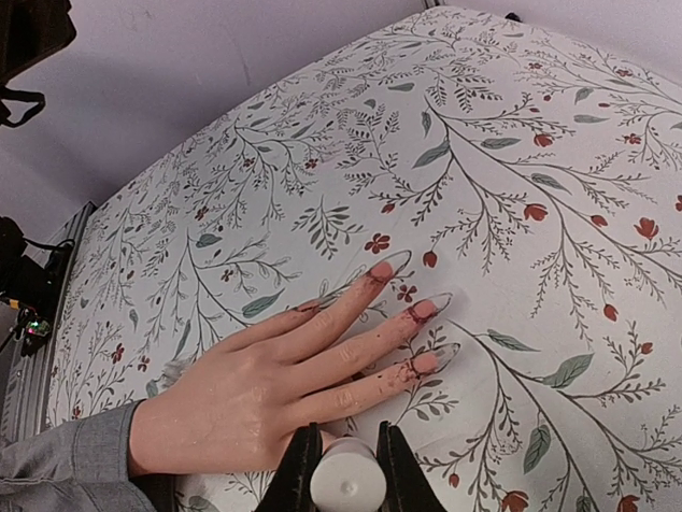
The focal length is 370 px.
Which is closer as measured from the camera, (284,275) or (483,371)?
(483,371)

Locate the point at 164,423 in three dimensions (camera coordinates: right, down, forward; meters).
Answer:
(-0.100, 0.094, 0.176)

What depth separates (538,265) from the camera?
186 mm

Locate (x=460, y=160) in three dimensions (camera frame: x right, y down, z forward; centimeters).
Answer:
(9.0, -7.1, 25.8)

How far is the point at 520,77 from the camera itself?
0.29m

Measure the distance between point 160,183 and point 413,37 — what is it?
1.324ft

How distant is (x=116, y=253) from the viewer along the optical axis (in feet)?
1.29

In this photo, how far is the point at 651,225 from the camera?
6.48 inches

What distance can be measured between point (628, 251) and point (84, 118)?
2.333 feet

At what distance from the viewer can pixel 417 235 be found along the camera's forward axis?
233 mm

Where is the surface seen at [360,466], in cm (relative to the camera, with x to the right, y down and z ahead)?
(0.4, 4.5, 7.0)

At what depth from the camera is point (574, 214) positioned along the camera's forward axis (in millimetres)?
193

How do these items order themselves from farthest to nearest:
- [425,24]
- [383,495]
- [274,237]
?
[425,24] > [274,237] > [383,495]

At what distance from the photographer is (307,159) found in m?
0.34

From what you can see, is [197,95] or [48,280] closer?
[48,280]

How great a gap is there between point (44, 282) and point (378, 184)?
0.47 metres

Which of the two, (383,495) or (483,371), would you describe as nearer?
(383,495)

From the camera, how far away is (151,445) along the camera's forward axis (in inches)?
6.66

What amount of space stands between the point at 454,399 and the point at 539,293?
2.86 inches

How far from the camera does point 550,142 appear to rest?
0.23 m

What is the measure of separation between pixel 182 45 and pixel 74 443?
1.799 feet

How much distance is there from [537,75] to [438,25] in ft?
0.74

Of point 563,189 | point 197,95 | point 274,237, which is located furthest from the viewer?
point 197,95
